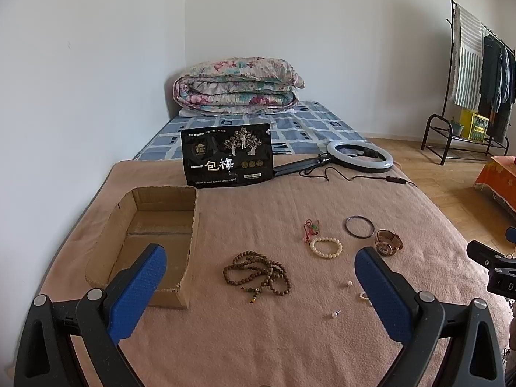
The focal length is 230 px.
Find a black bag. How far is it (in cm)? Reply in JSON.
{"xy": [217, 155], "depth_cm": 57.7}
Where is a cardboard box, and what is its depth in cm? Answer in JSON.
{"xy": [160, 214], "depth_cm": 47.7}
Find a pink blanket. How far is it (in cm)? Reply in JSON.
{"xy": [199, 359], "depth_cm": 22.8}
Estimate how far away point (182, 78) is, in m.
1.10
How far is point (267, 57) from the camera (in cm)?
153.6
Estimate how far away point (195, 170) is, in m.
0.56
